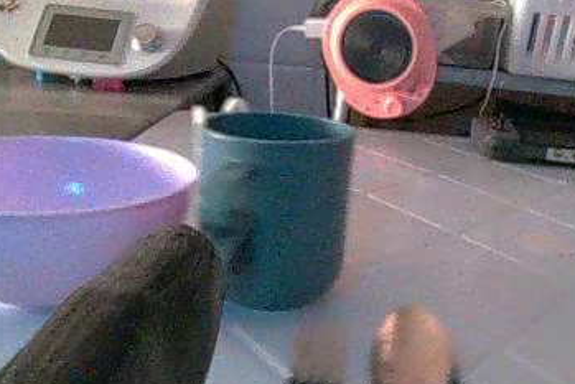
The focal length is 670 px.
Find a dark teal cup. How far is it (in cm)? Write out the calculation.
Location: (274, 187)
Edge pixels: (201, 208), (347, 215)
Apparent size = √((347 − 201)² + (215 − 208)²) = 146 px
Physical size ≈ 7.3 cm
Distance from the camera = focal length × physical size / apparent size = 670 × 7.3 / 146 = 33.5 cm
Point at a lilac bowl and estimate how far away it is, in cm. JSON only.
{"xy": [14, 220], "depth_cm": 26.4}
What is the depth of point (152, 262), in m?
0.09
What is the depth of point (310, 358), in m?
0.30
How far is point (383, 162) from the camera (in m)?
0.67
